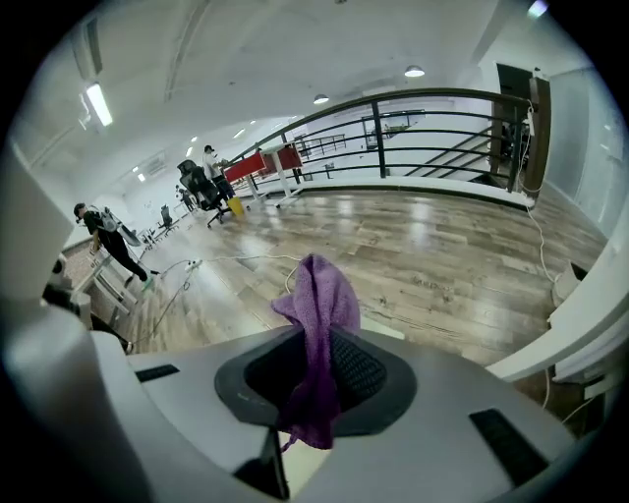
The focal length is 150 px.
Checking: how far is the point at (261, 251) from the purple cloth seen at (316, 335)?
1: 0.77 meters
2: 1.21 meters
2
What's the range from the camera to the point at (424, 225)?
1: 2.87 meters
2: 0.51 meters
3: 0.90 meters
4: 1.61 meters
3
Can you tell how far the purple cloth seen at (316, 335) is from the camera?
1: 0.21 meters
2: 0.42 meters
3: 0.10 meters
3
